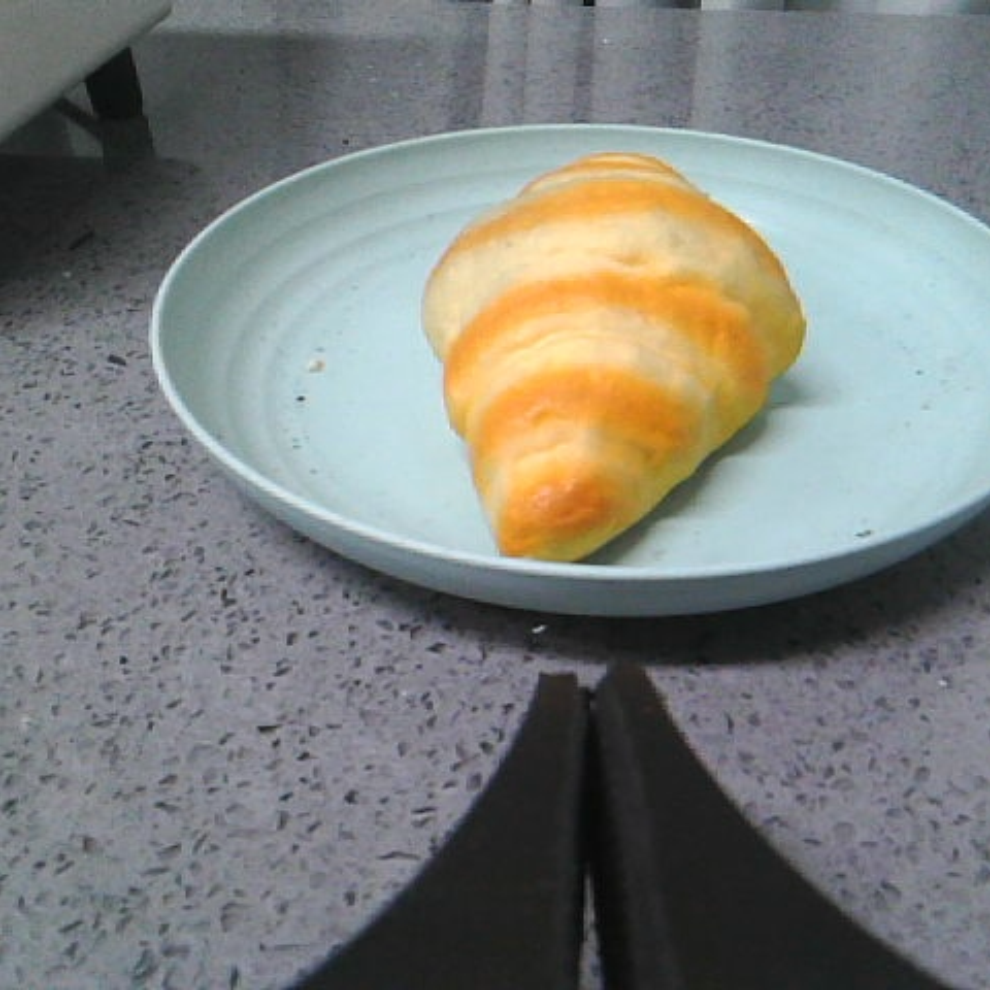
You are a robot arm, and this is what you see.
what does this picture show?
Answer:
it shows a croissant-like roll on a light blue-green plate, with a dark gripper in front of it.
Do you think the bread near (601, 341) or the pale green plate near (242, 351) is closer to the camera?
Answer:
The bread.
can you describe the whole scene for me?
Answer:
a croissant-shaped bread roll with golden brown bands sits on a pale blue-green plate, on a grey speckled countertop. the dark tips of a gripper point in from the bottom edge, close together. part of a pale object with a dark leg shows in the top left corner.
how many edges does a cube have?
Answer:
a cube has 12 edges.
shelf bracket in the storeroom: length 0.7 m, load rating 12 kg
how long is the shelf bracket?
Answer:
0.7 m
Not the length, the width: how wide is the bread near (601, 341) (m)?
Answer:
0.076 m.
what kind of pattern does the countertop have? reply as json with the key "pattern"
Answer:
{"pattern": "speckled"}
